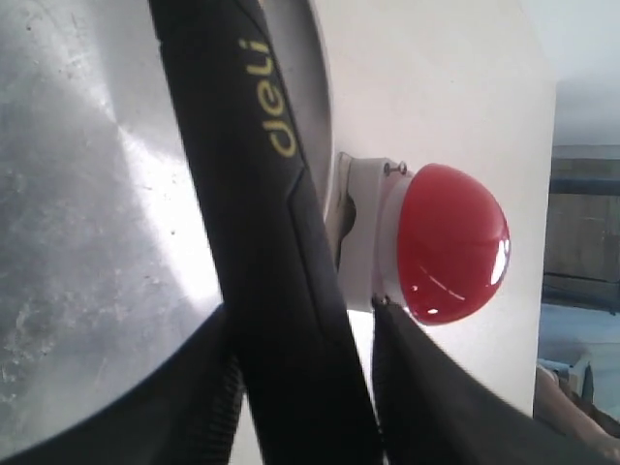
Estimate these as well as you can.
<question>Suppose the planner mirrors the frame horizontally. Which side, right or left, holds the plate at (88, 242)?</question>
<answer>Right.</answer>
<question>If a bug swapped left and right in a detector, which object would it wrongly call the right one, the red button at (451, 242) or the black handle at (261, 193)?</question>
<answer>The black handle.</answer>
<question>Which direction in the camera image, right or left, would you advise sending the gripper so it ends up nearer the red button at (451, 242)?</question>
<answer>Right.</answer>
